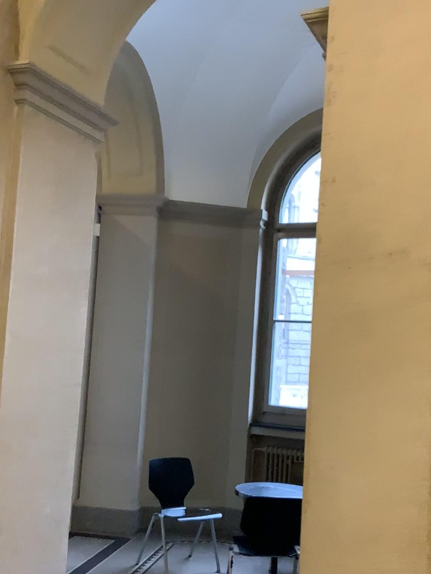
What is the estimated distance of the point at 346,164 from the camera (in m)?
2.69

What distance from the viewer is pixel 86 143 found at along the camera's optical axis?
4317 millimetres

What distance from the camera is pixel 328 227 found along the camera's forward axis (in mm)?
2704

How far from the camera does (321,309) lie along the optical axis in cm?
266

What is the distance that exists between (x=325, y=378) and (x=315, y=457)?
0.31 metres

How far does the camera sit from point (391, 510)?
93.5 inches

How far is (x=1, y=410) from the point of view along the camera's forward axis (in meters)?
3.60

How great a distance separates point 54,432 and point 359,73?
2.68 meters

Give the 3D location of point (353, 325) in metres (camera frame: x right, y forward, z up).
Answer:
(0.53, 2.58, -0.15)

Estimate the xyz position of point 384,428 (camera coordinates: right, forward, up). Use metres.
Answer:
(0.62, 2.43, -0.52)

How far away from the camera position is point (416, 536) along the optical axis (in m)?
2.30

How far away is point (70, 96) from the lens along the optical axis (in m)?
4.11

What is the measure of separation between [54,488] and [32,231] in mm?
1549

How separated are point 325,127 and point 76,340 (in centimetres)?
216

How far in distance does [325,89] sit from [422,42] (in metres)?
0.44

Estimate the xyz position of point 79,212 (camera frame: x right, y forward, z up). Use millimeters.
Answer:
(-841, 4236, 463)

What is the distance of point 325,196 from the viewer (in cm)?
273
